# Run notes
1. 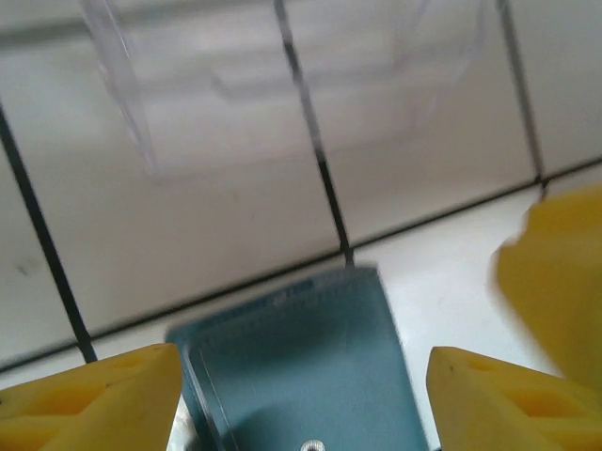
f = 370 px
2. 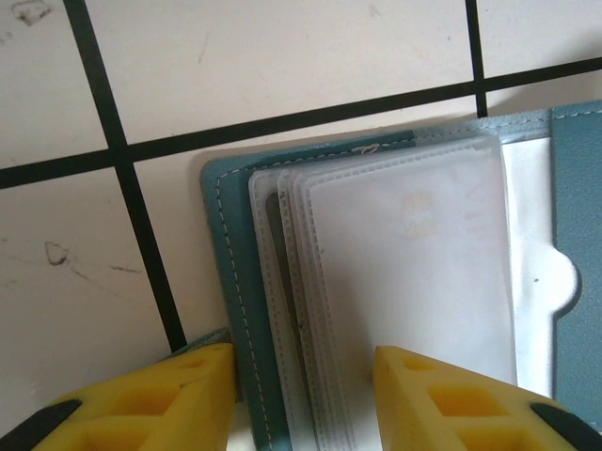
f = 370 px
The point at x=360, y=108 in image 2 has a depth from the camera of 9.7 centimetres.
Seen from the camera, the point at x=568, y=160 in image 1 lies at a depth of 17.3 centimetres.
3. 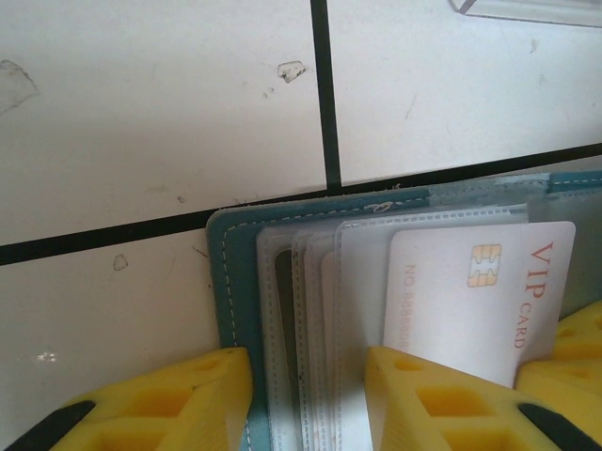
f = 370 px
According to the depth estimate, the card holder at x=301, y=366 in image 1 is 12.5 centimetres from the camera.
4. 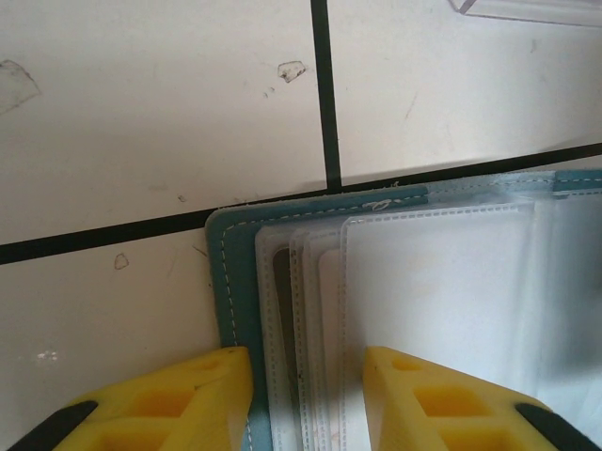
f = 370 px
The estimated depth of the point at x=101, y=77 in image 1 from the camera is 12.4 centimetres.
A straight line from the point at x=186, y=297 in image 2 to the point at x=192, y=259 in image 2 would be 1.0 centimetres long.
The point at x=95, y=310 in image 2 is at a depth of 8.4 centimetres.
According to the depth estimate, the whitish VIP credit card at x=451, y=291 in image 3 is 9.6 centimetres from the camera.
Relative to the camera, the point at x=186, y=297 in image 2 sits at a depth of 9.0 centimetres.
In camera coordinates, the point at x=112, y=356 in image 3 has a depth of 8.4 centimetres.
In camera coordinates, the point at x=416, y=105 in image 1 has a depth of 15.2 centimetres.
